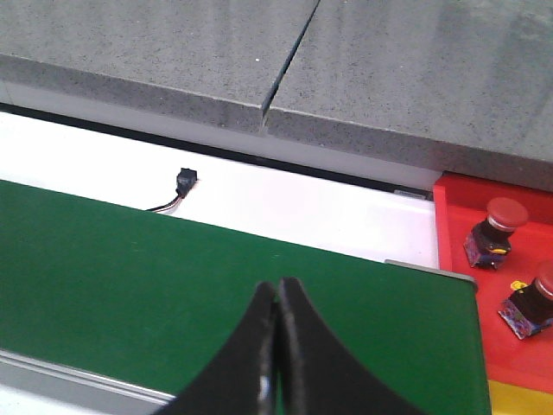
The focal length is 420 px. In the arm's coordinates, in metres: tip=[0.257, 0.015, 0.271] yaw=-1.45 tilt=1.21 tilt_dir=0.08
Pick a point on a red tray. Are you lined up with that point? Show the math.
Red tray: at (517, 362)
Going straight down, the gripper lands: below the picture
Gap right in the picture ≈ 0.231 m
Gap up in the picture ≈ 0.122 m
Picture right, in the arm's axes = (cos(yaw), sin(yaw)) = (cos(-1.45), sin(-1.45)) = (0.121, -0.993)
Picture up, in the arm's axes = (-sin(yaw), cos(yaw)) = (0.993, 0.121)
Move = gap right × picture right + gap up × picture up = 0.231 × (0.121, -0.993) + 0.122 × (0.993, 0.121) = (0.149, -0.215) m
New position = tip + move = (0.257, 0.015) + (0.149, -0.215) = (0.406, -0.200) m
Length of the move = √(0.149² + (-0.215)²) = 0.262 m
Lined up (within 0.02 m)? 0.262 ≥ 0.02, so no
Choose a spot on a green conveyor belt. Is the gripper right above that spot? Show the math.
Green conveyor belt: at (130, 294)
Going straight down, the gripper lands: below the picture
Gap right in the picture ≈ -0.102 m
Gap up in the picture ≈ 0.132 m
Picture right, in the arm's axes = (cos(yaw), sin(yaw)) = (cos(-1.45), sin(-1.45)) = (0.121, -0.993)
Picture up, in the arm's axes = (-sin(yaw), cos(yaw)) = (0.993, 0.121)
Move = gap right × picture right + gap up × picture up = -0.102 × (0.121, -0.993) + 0.132 × (0.993, 0.121) = (0.119, 0.117) m
New position = tip + move = (0.257, 0.015) + (0.119, 0.117) = (0.376, 0.132) m
Length of the move = √(0.119² + 0.117²) = 0.167 m
Lined up (within 0.02 m)? 0.167 ≥ 0.02, so no
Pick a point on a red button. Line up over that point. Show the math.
Red button: at (507, 212)
Going straight down, the gripper lands: below the picture
Gap right in the picture ≈ 0.235 m
Gap up in the picture ≈ 0.233 m
Picture right, in the arm's axes = (cos(yaw), sin(yaw)) = (cos(-1.45), sin(-1.45)) = (0.121, -0.993)
Picture up, in the arm's axes = (-sin(yaw), cos(yaw)) = (0.993, 0.121)
Move = gap right × picture right + gap up × picture up = 0.235 × (0.121, -0.993) + 0.233 × (0.993, 0.121) = (0.260, -0.205) m
New position = tip + move = (0.257, 0.015) + (0.260, -0.205) = (0.517, -0.190) m
Length of the move = √(0.260² + (-0.205)²) = 0.331 m
Already lined up (within 0.02 m)? 0.331 ≥ 0.02, so no
